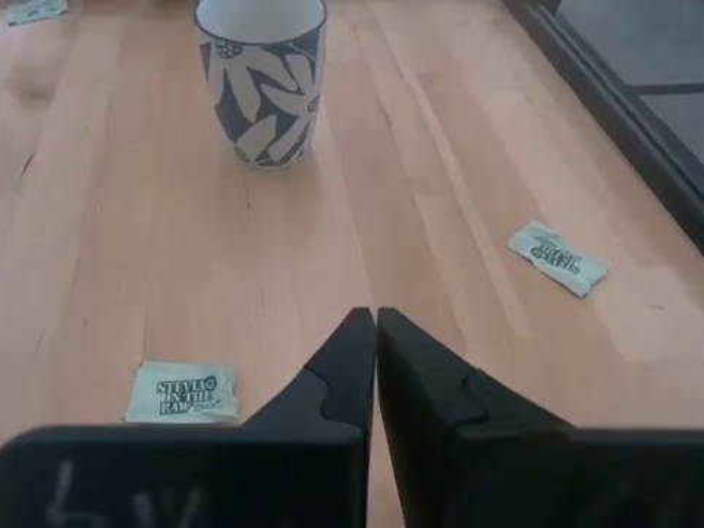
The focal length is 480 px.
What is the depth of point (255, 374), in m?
0.266
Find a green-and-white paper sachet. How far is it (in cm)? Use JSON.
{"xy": [537, 242], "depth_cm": 33.5}
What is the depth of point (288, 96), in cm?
31.1
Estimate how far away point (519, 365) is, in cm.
27.7
